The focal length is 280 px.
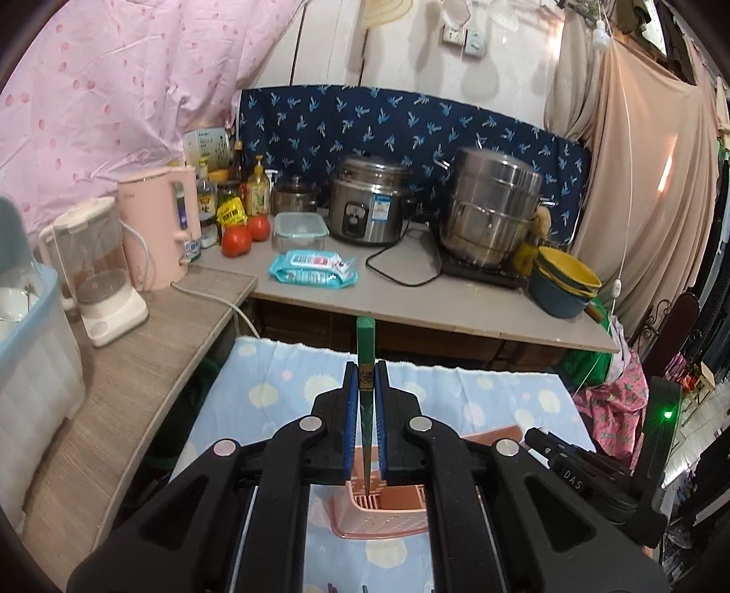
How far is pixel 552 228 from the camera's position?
0.91 metres

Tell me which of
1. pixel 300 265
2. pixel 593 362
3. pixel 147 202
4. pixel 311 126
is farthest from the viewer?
pixel 311 126

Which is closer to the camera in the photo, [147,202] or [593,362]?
[147,202]

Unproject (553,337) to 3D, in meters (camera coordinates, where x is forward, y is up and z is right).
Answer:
(0.609, -0.109, 0.490)

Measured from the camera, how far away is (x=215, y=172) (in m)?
0.85

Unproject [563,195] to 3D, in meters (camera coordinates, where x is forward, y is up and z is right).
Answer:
(0.851, 0.393, 0.778)

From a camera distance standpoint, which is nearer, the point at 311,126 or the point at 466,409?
the point at 466,409

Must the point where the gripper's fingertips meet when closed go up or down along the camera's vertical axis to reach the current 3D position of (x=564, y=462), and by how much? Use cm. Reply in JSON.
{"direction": "down", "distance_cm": 8.0}

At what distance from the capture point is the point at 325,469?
0.209 ft

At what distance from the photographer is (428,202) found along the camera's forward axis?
41.92 inches

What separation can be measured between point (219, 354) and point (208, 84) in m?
0.86

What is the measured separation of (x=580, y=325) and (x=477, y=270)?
15.42 inches

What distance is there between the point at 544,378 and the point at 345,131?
101.0 centimetres

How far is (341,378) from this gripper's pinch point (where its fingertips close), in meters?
0.33

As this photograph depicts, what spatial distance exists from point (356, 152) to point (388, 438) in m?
1.06

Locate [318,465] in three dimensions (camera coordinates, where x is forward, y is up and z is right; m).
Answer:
(0.064, -0.045, -0.013)

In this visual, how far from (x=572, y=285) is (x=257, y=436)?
0.80 meters

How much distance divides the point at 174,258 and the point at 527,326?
847 mm

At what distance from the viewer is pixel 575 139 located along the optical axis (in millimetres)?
794

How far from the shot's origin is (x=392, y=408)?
0.295 ft

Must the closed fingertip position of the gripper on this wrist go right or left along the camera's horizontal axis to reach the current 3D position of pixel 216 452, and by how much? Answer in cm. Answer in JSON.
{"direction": "left", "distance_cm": 4.1}

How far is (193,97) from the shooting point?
0.61 meters

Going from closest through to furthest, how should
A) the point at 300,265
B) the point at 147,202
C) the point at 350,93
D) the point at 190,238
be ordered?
the point at 147,202, the point at 190,238, the point at 300,265, the point at 350,93

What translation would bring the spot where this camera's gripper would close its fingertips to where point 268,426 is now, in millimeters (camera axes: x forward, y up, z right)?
(211, -146, -135)

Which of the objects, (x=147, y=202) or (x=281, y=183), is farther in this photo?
(x=281, y=183)

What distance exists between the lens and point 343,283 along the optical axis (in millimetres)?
641

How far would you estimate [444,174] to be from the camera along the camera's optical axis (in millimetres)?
976
